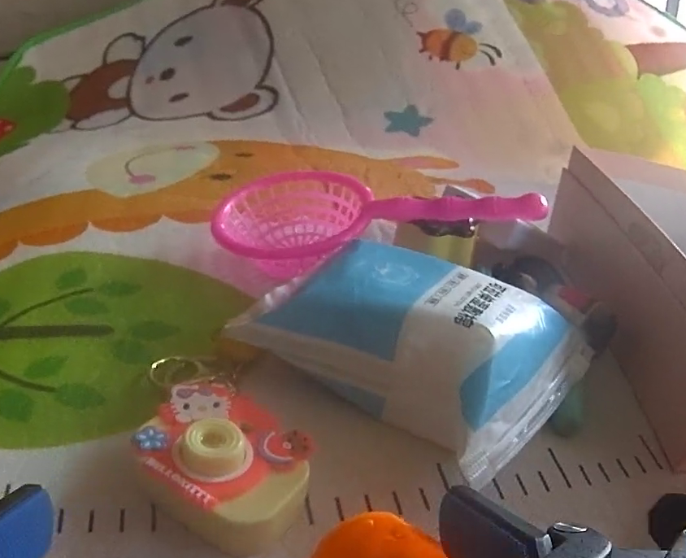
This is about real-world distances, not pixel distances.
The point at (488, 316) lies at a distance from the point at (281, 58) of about 19 inches.
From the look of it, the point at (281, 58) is 24 inches from the camera.
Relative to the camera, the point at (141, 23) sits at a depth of 26 inches.
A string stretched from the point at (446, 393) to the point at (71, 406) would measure 5 inches.
